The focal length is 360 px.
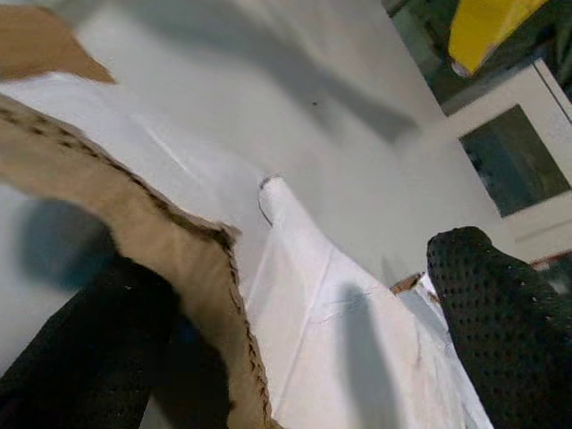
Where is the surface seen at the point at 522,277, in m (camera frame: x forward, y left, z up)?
(0.070, -0.046, -0.013)

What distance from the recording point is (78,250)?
8.3 cm

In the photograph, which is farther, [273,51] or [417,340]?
[273,51]

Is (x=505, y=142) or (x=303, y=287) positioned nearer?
(x=303, y=287)

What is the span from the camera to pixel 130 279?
0.223 feet

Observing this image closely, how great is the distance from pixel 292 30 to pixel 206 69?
0.439 feet

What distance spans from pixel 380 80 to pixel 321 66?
13.7 centimetres

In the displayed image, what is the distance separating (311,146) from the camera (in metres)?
0.215

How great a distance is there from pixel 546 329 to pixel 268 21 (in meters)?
0.251

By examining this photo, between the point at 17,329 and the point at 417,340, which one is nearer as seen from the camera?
the point at 17,329

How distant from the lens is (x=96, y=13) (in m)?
0.134

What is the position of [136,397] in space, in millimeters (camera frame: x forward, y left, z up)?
(63, 26, -33)

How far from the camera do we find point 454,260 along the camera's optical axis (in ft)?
0.291

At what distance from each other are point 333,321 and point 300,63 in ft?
0.636

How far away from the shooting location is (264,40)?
0.233 metres

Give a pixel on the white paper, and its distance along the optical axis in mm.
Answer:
(340, 332), 132 mm

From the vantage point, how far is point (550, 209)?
2.814ft

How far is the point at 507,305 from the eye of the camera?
6.9 cm
